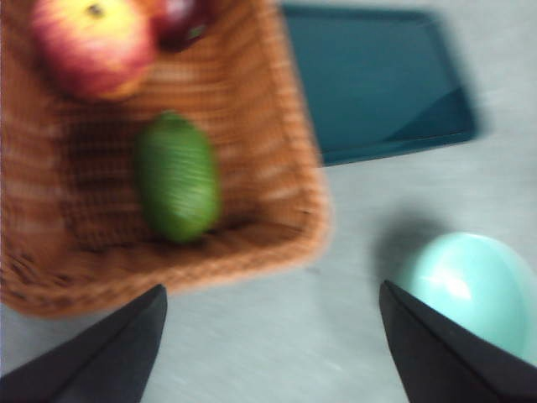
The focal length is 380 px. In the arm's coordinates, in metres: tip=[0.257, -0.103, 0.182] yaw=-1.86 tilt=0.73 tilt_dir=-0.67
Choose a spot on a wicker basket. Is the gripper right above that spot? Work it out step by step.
Wicker basket: pixel (80, 252)
Going straight down, the gripper lands at: (203, 310)
Offset right in the image ≈ -0.083 m
Offset up in the image ≈ 0.036 m
Image right, in the arm's axes = (cos(yaw), sin(yaw)) = (cos(-1.86), sin(-1.86)) = (-0.285, -0.958)
Image up, in the arm's axes = (-sin(yaw), cos(yaw)) = (0.958, -0.285)
Move = offset right × image right + offset up × image up = -0.083 × (-0.285, -0.958) + 0.036 × (0.958, -0.285) = (0.058, 0.069) m
Target = tip + move = (0.257, -0.103) + (0.058, 0.069) = (0.315, -0.034) m
Length of the move = √(0.058² + 0.069²) = 0.090 m
Lined up (within 0.02 m)? 0.090 ≥ 0.02, so no
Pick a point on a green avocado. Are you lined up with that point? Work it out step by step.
Green avocado: pixel (174, 159)
Going straight down, the gripper lands at: (203, 310)
Offset right in the image ≈ -0.031 m
Offset up in the image ≈ 0.090 m
Image right, in the arm's axes = (cos(yaw), sin(yaw)) = (cos(-1.86), sin(-1.86)) = (-0.285, -0.958)
Image up, in the arm's axes = (-sin(yaw), cos(yaw)) = (0.958, -0.285)
Move = offset right × image right + offset up × image up = -0.031 × (-0.285, -0.958) + 0.090 × (0.958, -0.285) = (0.095, 0.004) m
Target = tip + move = (0.257, -0.103) + (0.095, 0.004) = (0.352, -0.099) m
Length of the move = √(0.095² + 0.004²) = 0.095 m
Lined up (within 0.02 m)? 0.095 ≥ 0.02, so no
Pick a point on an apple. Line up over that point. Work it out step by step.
Apple: pixel (96, 44)
Going straight down, the gripper lands at: (203, 310)
Offset right in the image ≈ -0.079 m
Offset up in the image ≈ 0.140 m
Image right, in the arm's axes = (cos(yaw), sin(yaw)) = (cos(-1.86), sin(-1.86)) = (-0.285, -0.958)
Image up, in the arm's axes = (-sin(yaw), cos(yaw)) = (0.958, -0.285)
Move = offset right × image right + offset up × image up = -0.079 × (-0.285, -0.958) + 0.140 × (0.958, -0.285) = (0.157, 0.036) m
Target = tip + move = (0.257, -0.103) + (0.157, 0.036) = (0.414, -0.067) m
Length of the move = √(0.157² + 0.036²) = 0.161 m
Lined up to begin with (within 0.02 m)? 0.161 ≥ 0.02, so no
